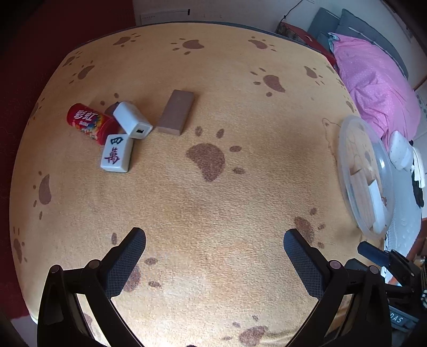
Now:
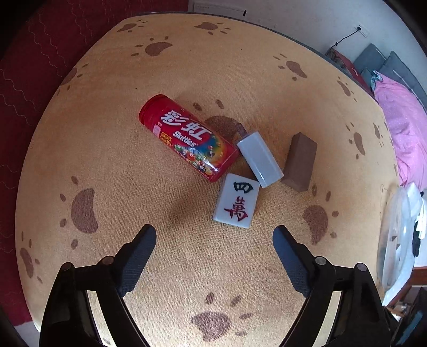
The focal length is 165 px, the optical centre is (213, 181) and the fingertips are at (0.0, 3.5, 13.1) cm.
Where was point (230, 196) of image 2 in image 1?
[108, 149]
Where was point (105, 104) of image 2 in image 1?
[54, 122]
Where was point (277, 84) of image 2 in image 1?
[166, 63]
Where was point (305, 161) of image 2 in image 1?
[176, 108]
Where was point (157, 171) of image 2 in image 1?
[79, 150]
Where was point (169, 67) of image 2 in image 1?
[89, 83]
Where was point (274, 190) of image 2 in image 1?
[153, 140]
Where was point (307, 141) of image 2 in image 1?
[180, 93]
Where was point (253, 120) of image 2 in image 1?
[137, 96]
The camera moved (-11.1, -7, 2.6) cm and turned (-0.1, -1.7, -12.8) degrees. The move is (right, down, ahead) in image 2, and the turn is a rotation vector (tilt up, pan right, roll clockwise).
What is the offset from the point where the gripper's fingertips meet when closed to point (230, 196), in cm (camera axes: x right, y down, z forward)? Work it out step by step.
Same point in image 1: (108, 149)
Lens distortion: too large to triangulate
Depth ≈ 12.5 cm
Right of the camera = (x − centre x) × depth / focal length = (230 − 213) × 12.5 / 165 = 1.3 cm
Down from the camera = (y − centre y) × depth / focal length = (196 − 181) × 12.5 / 165 = 1.1 cm
From the fingertips = (right, down, depth) − fingertips = (1.3, 1.1, 12.5) − (0.0, 3.5, 13.1) = (1.3, -2.4, -0.6) cm
Is that point where the fingertips would close? no
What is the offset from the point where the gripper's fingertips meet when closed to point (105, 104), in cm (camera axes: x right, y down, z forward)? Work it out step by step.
Same point in image 1: (54, 122)
Lens distortion: too large to triangulate
Depth ≈ 14.4 cm
Right of the camera ≈ -12.6 cm
Down from the camera ≈ -8.9 cm
From the fingertips = (right, down, depth) − fingertips = (-12.6, -8.9, 14.4) − (0.0, 3.5, 13.1) = (-12.6, -12.4, 1.3) cm
Is that point where the fingertips would close? no
